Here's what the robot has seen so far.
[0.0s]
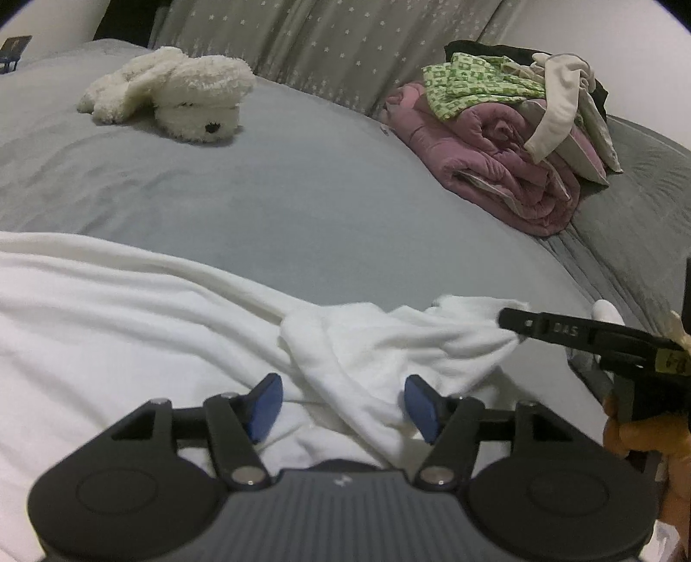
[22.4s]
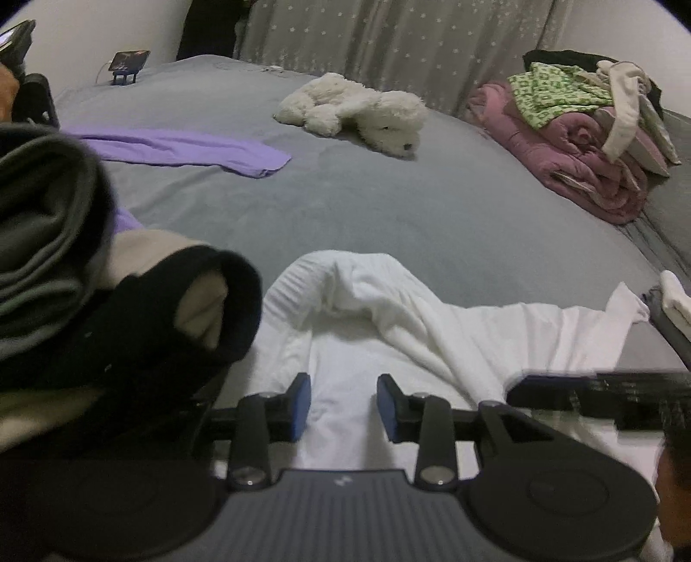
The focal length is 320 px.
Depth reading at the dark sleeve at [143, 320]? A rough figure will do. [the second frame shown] The depth is 8 cm.
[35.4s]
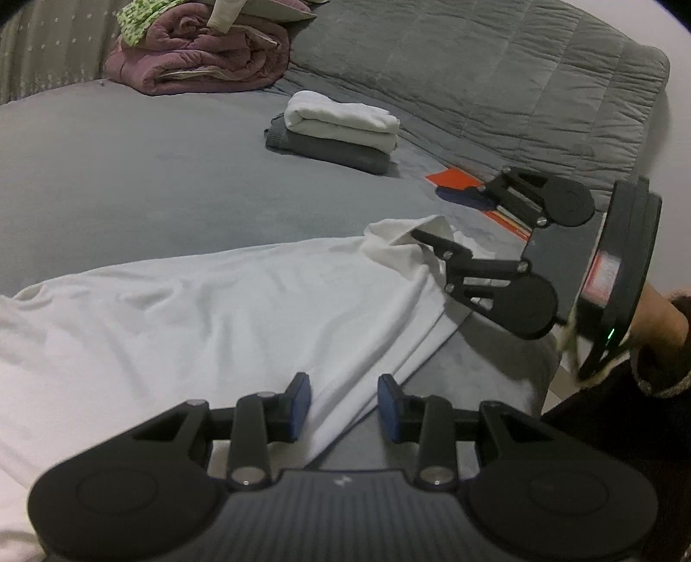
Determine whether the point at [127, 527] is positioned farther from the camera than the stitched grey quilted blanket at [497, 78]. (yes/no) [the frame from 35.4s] No.
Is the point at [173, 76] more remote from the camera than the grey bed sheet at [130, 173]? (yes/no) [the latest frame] Yes.
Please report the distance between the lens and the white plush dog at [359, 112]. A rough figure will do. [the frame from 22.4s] 46 cm.
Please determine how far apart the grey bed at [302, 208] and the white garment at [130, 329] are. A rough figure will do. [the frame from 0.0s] It comes to 22 cm.
